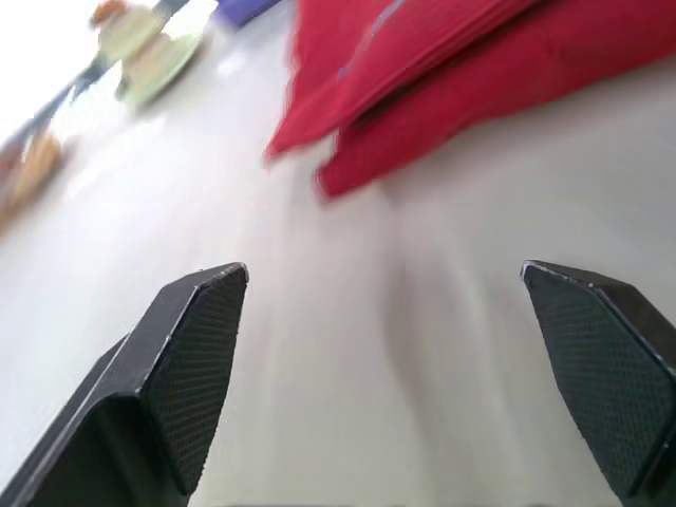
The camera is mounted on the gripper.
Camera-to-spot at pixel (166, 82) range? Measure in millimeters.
That's 402 millimeters.
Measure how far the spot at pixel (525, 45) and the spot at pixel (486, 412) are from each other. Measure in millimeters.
Roughly 101 millimeters.
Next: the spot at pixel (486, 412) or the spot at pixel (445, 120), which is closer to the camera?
The spot at pixel (486, 412) is nearer.
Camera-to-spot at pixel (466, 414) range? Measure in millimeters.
Roughly 100 millimeters.
